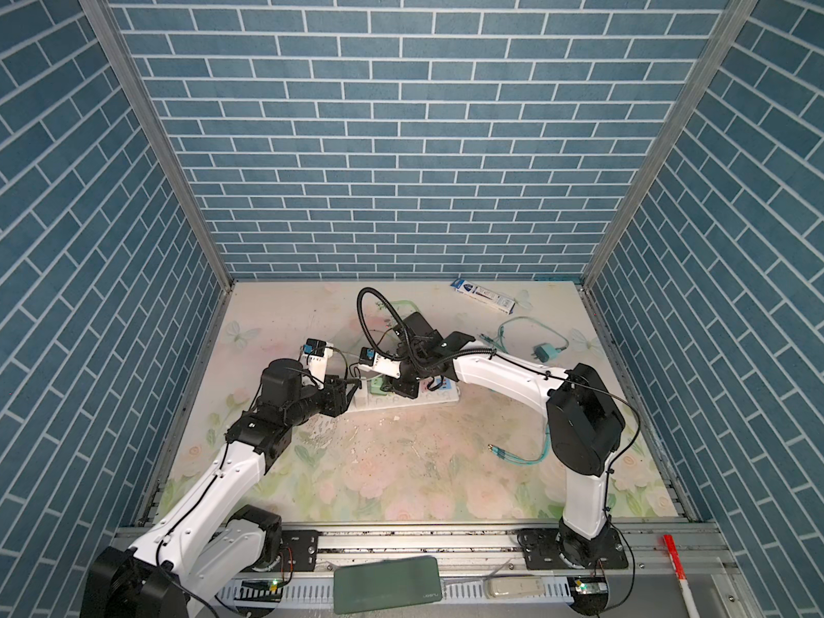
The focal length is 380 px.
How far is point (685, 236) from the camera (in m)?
0.86
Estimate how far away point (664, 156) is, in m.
0.93
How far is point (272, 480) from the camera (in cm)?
84.1
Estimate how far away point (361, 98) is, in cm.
84.9
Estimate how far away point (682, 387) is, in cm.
86.8
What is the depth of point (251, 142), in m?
0.93
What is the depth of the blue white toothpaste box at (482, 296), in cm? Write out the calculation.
Opposite edges: (451, 284), (514, 308)
Actual size ≈ 20.8 cm
Apparent size = √((514 − 451)² + (308 − 284)²) = 67 px
Depth = focal length × actual size / apparent size = 380 × 20.8 / 67 = 118.0 cm
